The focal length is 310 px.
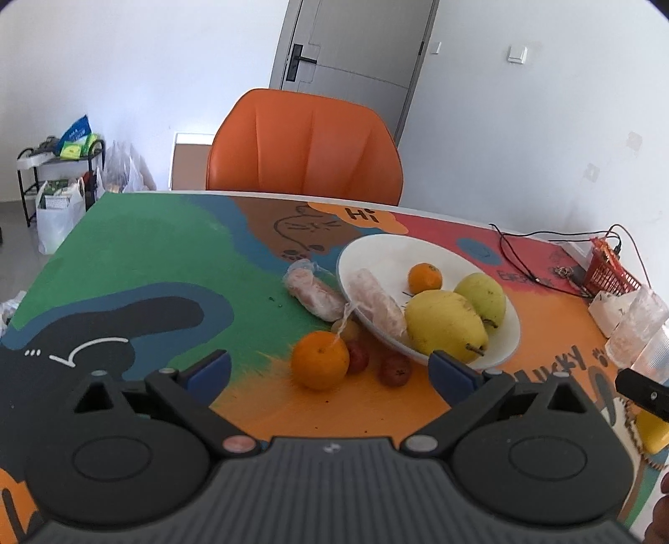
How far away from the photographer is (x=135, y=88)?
4.161 feet

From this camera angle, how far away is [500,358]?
9.25 inches

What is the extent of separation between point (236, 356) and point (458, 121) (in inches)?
61.28

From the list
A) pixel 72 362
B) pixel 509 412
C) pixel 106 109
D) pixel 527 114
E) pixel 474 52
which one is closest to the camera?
pixel 509 412

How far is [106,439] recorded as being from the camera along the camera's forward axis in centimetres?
5.1

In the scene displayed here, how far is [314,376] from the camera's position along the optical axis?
206 millimetres

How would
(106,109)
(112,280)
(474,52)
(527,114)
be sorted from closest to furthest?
1. (112,280)
2. (527,114)
3. (474,52)
4. (106,109)

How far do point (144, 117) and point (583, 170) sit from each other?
83.57 inches

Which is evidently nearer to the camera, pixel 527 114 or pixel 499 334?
pixel 499 334

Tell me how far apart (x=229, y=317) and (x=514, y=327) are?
28.0 cm

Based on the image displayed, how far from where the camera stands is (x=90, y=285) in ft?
0.80

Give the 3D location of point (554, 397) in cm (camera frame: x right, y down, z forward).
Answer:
(6.7, 3.6, 7.1)

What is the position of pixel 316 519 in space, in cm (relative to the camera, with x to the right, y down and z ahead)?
(-0.2, 4.0, 4.0)

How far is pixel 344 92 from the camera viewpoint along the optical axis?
1.64 m

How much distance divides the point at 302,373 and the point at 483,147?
4.453 feet

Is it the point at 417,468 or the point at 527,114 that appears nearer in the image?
the point at 417,468

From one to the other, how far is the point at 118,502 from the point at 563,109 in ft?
4.22

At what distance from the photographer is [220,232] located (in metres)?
0.37

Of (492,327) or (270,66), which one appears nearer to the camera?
(492,327)

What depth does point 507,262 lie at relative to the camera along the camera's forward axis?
51.1 centimetres

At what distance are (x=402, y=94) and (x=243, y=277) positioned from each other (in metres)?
1.91

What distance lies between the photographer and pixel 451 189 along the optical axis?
140.5 cm

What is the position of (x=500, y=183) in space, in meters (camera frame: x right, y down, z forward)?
(0.698, -0.393, 1.101)
